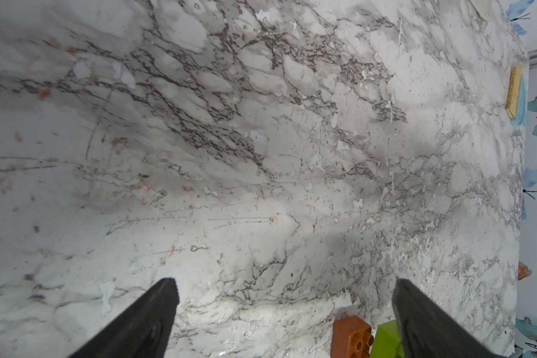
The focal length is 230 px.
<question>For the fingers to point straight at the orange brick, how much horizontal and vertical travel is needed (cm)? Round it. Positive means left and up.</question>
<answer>-6, -13</answer>
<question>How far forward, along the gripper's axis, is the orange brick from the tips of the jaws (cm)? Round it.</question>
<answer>5</answer>
